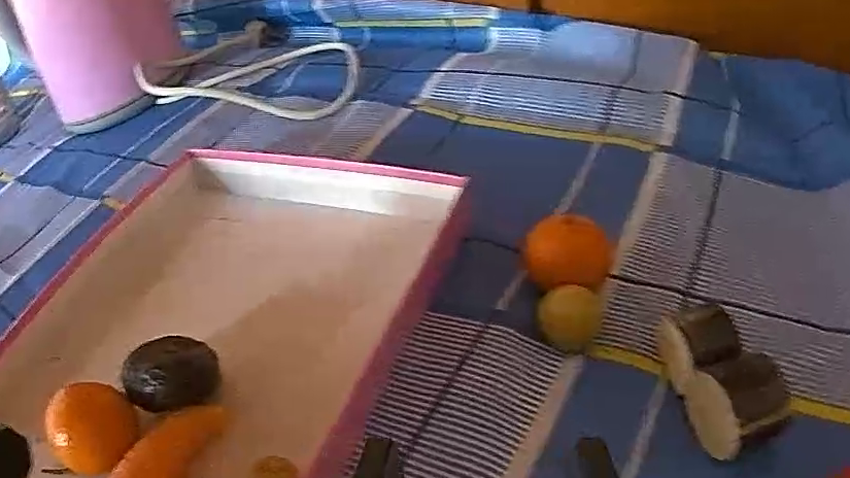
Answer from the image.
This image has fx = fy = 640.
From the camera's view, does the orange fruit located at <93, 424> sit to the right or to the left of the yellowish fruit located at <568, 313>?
Left.
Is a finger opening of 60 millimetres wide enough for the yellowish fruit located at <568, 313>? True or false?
True.
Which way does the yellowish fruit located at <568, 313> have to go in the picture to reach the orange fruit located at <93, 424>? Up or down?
Down.
